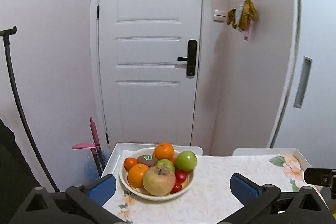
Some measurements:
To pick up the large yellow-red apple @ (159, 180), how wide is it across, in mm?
71 millimeters wide.

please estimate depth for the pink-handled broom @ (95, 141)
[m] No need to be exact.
Depth: 0.64 meters.

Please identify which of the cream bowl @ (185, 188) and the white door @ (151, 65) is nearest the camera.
Looks like the cream bowl.

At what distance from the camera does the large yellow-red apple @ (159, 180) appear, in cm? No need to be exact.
36 centimeters, roughly.

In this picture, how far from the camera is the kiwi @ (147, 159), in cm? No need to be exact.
Roughly 47 centimeters.

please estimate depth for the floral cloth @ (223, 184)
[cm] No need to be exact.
That's 45 centimeters.

